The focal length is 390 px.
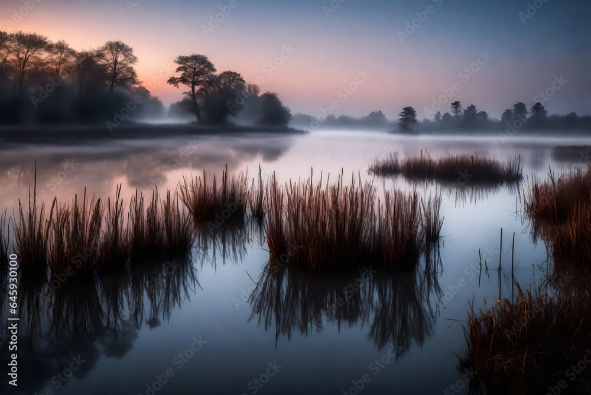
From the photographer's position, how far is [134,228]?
11.8 ft

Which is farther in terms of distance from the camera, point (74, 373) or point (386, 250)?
point (386, 250)

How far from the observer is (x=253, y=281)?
3393mm

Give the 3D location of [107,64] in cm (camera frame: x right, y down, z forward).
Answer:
(-935, -658, 1962)

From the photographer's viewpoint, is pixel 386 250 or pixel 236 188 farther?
pixel 236 188

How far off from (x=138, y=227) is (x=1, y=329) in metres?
1.34

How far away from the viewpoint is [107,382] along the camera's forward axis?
6.62 ft

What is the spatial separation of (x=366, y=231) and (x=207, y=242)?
1968 mm

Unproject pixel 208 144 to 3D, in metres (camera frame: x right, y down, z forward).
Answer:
(-6.09, -3.72, 27.61)

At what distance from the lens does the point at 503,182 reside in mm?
9438

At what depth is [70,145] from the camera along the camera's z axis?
19.7 metres

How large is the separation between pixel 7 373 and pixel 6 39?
55.7ft

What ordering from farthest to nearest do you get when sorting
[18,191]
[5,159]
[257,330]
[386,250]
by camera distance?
[5,159] > [18,191] > [386,250] > [257,330]

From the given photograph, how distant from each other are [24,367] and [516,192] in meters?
8.49

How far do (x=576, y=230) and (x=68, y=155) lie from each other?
59.1 feet

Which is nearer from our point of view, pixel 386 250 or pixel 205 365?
pixel 205 365

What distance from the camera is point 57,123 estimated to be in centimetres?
1841

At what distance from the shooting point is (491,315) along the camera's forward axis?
82.5 inches

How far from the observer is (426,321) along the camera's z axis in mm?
2660

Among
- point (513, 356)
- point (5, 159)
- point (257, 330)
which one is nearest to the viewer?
point (513, 356)

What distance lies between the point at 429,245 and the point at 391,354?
6.78 ft

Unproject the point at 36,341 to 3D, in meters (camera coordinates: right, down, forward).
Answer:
(-1.54, 0.86, 2.35)

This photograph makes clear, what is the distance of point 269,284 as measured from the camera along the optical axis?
325cm
